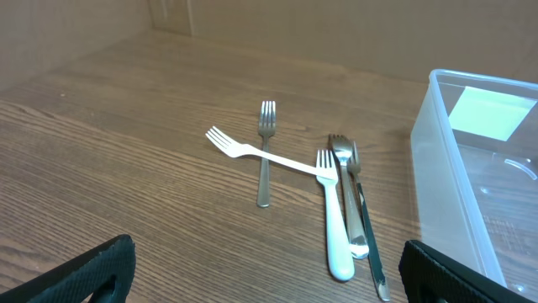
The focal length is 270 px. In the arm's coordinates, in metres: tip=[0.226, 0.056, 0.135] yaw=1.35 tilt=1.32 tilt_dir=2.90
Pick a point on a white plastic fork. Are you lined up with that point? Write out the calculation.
White plastic fork: at (261, 153)
Where the gripper would land if lowered straight down: below the image
Offset right in the image ≈ 0.001 m
Offset up in the image ≈ 0.207 m
Image right, in the arm's axes = (cos(yaw), sin(yaw)) = (cos(1.35), sin(1.35)) = (0.219, 0.976)
Image up, in the arm's axes = (-sin(yaw), cos(yaw)) = (-0.976, 0.219)
Move = offset right · image right + offset up · image up = 0.001 · (0.219, 0.976) + 0.207 · (-0.976, 0.219) = (-0.202, 0.046) m
Goal = tip + move = (0.226, 0.056) + (-0.202, 0.046) = (0.024, 0.102) m
Distance to move = √((-0.202)² + 0.046²) = 0.207 m
Lined up (within 0.02 m)? 0.207 ≥ 0.02, so no
